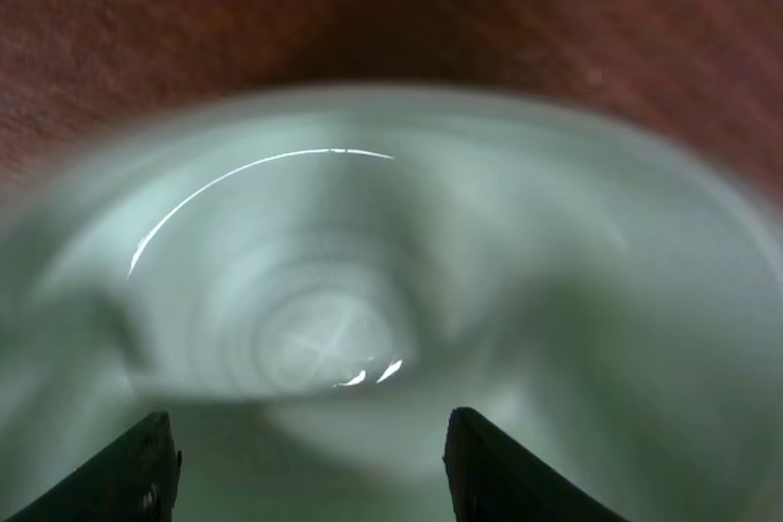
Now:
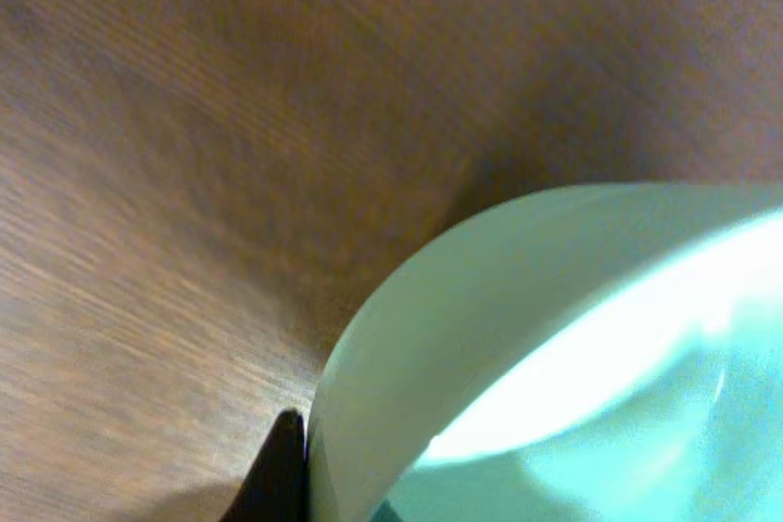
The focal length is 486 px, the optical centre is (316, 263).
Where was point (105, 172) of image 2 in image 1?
out of view
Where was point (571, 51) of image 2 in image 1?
out of view
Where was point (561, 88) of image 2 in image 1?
out of view
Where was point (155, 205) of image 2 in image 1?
out of view
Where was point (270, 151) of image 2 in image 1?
out of view
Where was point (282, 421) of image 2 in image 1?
on the gripper
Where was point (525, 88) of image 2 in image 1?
out of view
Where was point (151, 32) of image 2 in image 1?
out of view
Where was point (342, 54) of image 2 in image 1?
out of view
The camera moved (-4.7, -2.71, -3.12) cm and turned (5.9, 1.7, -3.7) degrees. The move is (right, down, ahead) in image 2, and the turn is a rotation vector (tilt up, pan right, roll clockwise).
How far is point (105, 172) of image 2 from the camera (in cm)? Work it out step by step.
Match in image 1: out of view, so can't triangulate
Depth by eye ≈ 9.9 cm
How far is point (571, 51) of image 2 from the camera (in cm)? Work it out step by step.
Match in image 1: out of view, so can't triangulate
Depth by eye ≈ 10.2 cm
